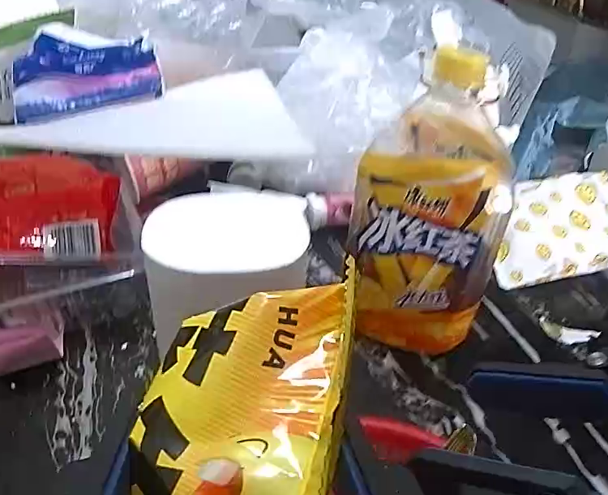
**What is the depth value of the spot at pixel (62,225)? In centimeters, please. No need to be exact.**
Approx. 31 centimeters.

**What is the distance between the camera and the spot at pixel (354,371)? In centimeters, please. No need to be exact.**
Approx. 32 centimeters.

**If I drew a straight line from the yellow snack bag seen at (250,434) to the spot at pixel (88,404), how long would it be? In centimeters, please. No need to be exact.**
Approx. 24 centimeters.

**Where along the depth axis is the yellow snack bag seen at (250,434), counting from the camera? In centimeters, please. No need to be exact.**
Approx. 9 centimeters.

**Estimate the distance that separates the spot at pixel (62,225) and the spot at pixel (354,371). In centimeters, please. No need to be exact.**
Approx. 22 centimeters.

